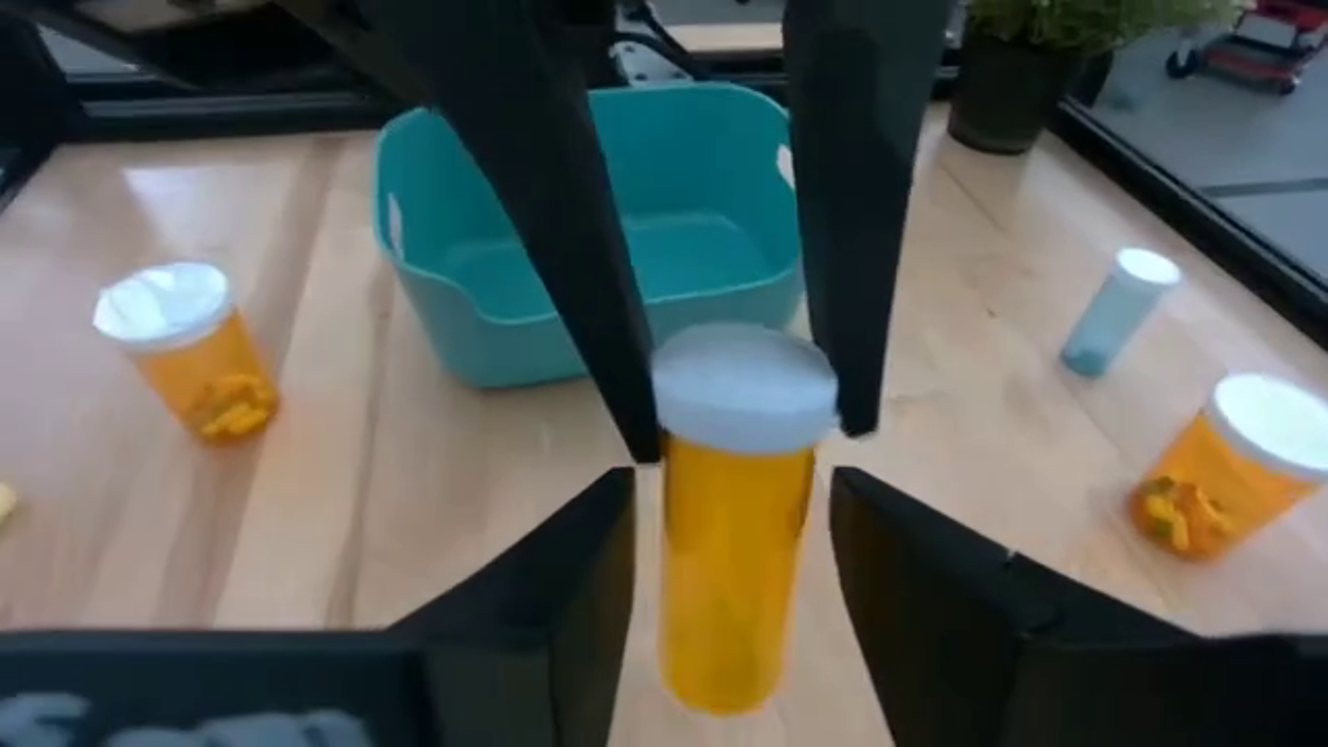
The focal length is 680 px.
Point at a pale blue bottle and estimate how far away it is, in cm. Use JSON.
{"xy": [1146, 272], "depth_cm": 29.9}
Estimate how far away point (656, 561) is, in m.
0.259
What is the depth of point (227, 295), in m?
0.258
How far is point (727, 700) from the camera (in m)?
0.116
